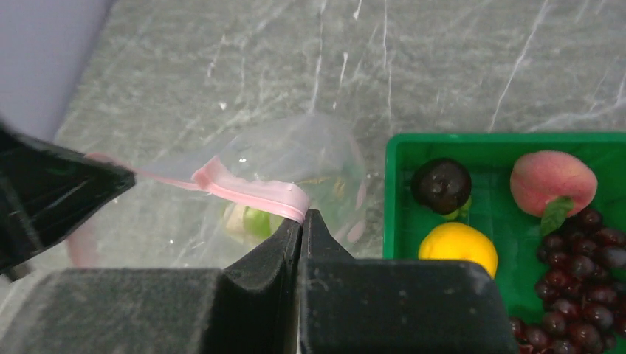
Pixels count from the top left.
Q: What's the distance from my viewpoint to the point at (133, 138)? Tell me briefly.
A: Looks like 53.5cm.
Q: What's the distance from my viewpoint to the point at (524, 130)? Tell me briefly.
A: Looks like 39.5cm.
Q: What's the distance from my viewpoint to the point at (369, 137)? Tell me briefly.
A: Looks like 43.9cm.
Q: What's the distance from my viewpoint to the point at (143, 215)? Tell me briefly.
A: Looks like 49.0cm.
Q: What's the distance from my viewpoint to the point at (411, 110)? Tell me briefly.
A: Looks like 43.5cm.
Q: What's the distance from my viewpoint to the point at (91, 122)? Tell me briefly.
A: Looks like 56.8cm.
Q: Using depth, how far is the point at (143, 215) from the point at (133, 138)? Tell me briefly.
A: Straight line: 13.9cm.
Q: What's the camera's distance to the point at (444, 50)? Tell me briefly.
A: Somewhere near 44.7cm.
